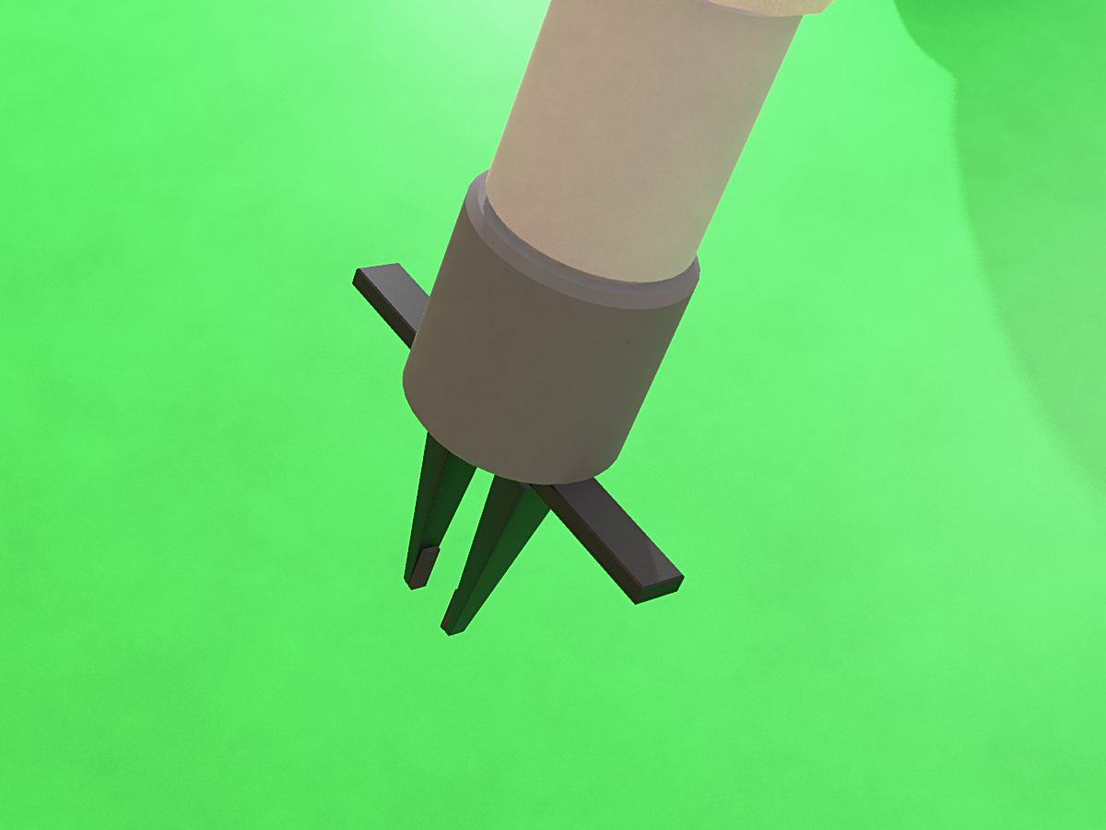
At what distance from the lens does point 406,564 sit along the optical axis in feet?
1.68

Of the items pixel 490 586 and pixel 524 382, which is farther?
pixel 490 586

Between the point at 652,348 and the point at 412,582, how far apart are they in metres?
0.12

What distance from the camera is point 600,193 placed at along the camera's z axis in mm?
404

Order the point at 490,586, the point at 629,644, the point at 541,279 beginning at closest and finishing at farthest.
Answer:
the point at 541,279 < the point at 490,586 < the point at 629,644

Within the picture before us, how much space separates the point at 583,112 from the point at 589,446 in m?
0.09

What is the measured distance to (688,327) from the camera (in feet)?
2.46

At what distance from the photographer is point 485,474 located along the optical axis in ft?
2.32

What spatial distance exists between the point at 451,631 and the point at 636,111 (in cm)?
17.2

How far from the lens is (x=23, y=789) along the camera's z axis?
62.9 centimetres

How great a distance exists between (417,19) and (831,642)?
352 millimetres

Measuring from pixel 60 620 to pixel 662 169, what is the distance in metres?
0.35

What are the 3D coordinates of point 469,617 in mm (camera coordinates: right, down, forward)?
(-23, 55, 502)

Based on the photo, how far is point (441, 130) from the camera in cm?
80.5

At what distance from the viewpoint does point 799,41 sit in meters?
0.84

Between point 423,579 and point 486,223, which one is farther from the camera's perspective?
point 423,579

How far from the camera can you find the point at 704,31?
15.01 inches

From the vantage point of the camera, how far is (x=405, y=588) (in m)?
0.68

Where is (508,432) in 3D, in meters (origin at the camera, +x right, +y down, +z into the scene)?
(-0.011, 0.004, 0.440)

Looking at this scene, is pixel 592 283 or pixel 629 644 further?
pixel 629 644

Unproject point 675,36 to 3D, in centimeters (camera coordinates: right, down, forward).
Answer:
(2.5, -7.8, 38.2)

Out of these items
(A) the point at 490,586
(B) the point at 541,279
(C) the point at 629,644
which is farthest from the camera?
(C) the point at 629,644

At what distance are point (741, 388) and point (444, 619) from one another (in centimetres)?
25.9
